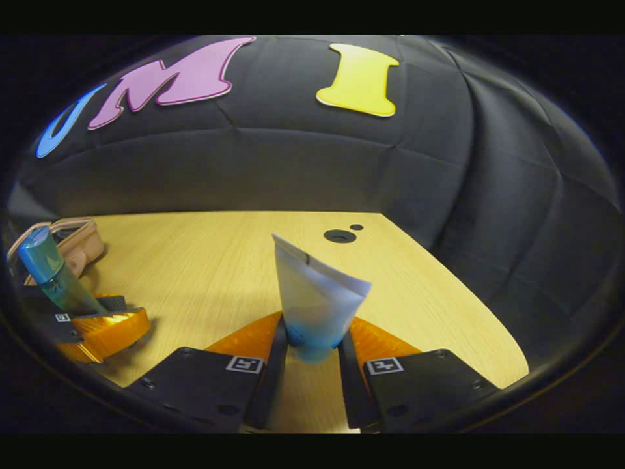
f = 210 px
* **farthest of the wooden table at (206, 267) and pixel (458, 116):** pixel (458, 116)
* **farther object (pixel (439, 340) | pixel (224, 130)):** pixel (224, 130)
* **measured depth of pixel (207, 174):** 14 inches
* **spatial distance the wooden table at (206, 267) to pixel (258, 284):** 3 inches
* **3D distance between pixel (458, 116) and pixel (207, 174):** 25 inches
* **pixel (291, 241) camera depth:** 13 inches
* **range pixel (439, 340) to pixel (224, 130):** 19 inches
